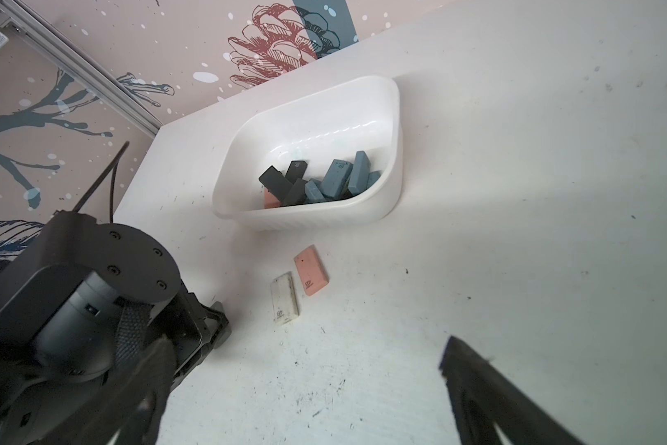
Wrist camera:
Q1. Is the white storage box @ x=344, y=120 still farther away than 50 centimeters along the line the tool tip is pointing?
Options: Yes | No
A1. No

Q2. Is the white eraser @ x=284, y=298 inside 50 centimeters of the manipulator's finger tips?
Options: Yes | No
A2. Yes

Q3. how far ahead along the gripper direction is the pink eraser @ x=314, y=277
Options: 33 centimeters | 8 centimeters | 16 centimeters | 4 centimeters
A3. 16 centimeters

Q4. From the jaws, how far left or right is the white storage box @ x=344, y=120?
Options: left: 5 centimeters | right: 5 centimeters
A4. right: 5 centimeters

